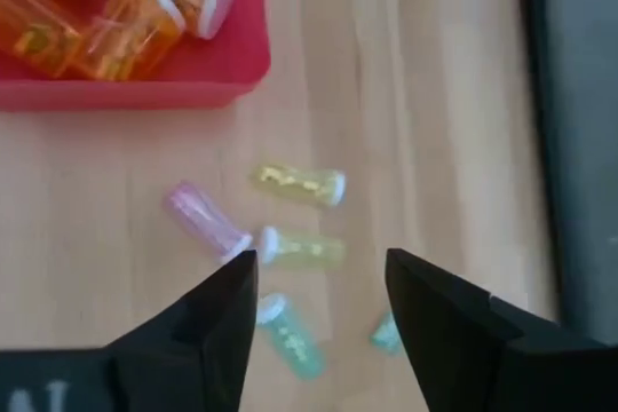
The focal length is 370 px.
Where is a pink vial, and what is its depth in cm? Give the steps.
Location: (189, 201)
Edge pixels: (195, 234), (219, 209)
Size in pixels = √((219 − 195)² + (234 − 209)²) = 35 px
Real size ≈ 2.3 cm
Distance = focal length × real size / size in pixels = 370 × 2.3 / 35 = 24.3 cm
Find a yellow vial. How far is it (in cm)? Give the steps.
Location: (308, 187)
Edge pixels: (253, 175), (344, 190)
Size in pixels = √((344 − 253)² + (190 − 175)²) = 92 px
Real size ≈ 6.9 cm
Distance = focal length × real size / size in pixels = 370 × 6.9 / 92 = 27.8 cm
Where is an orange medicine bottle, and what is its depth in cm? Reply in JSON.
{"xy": [29, 28], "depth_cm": 20.3}
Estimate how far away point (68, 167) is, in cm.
23.7
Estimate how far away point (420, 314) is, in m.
0.083
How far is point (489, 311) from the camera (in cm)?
6.6
